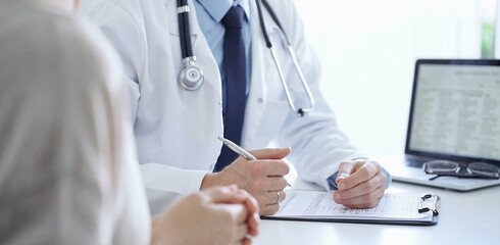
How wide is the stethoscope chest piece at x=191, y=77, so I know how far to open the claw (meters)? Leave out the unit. 0.044
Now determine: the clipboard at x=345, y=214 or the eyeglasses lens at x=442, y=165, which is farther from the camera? eyeglasses lens
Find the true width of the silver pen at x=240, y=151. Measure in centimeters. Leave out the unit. 1.0
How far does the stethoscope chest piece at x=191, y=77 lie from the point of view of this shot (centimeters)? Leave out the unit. 164.1
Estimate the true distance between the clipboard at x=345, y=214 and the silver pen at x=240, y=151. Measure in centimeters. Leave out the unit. 18.3
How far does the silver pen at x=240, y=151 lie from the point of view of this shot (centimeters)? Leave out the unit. 153.9
